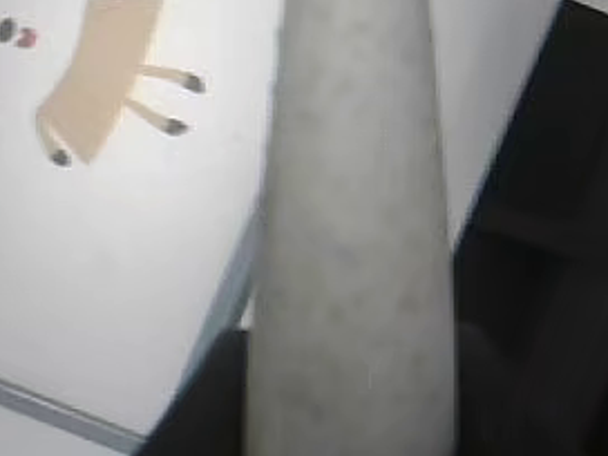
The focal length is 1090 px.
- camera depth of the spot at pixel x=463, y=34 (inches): 14.1
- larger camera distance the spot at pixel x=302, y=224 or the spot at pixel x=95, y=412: spot at pixel x=95, y=412
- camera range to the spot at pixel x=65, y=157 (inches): 14.4
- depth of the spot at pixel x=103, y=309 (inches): 14.5
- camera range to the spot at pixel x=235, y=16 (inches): 14.1
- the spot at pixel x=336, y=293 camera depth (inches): 3.5
